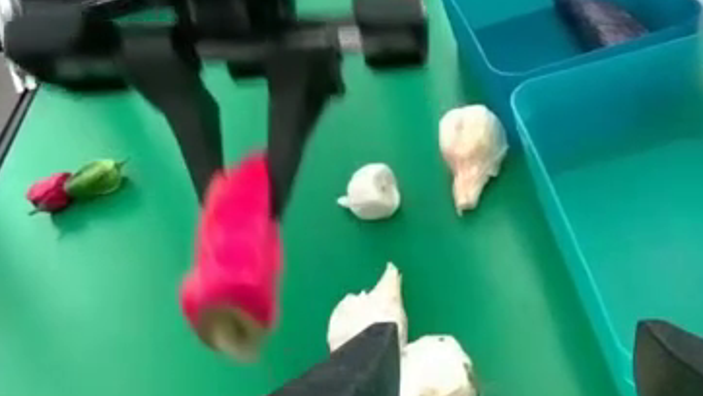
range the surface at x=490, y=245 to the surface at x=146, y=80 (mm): 190
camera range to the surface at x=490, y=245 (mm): 348
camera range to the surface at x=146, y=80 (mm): 302
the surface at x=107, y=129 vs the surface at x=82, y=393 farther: surface at x=107, y=129
